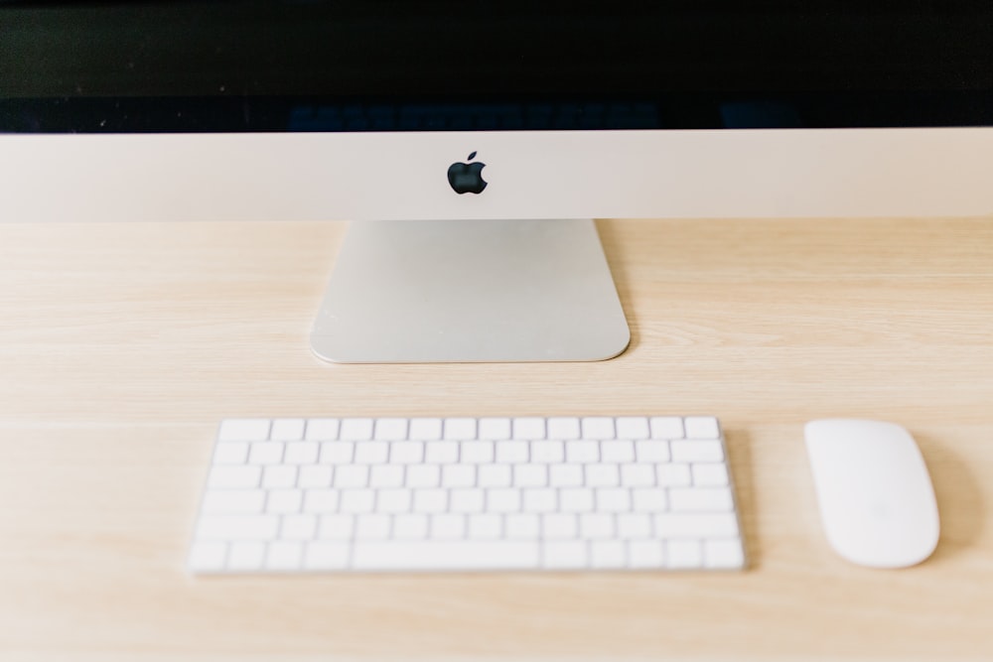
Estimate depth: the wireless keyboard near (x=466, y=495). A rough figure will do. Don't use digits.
Five hundred sixty-seven millimetres
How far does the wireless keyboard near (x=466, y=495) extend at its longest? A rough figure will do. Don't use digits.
Two hundred seventy-three millimetres
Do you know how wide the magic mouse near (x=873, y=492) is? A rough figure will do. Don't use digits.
Sixty millimetres
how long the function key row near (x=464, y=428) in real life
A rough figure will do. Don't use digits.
Two hundred seventy-four millimetres
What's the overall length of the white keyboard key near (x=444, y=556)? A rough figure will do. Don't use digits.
Ninety-three millimetres
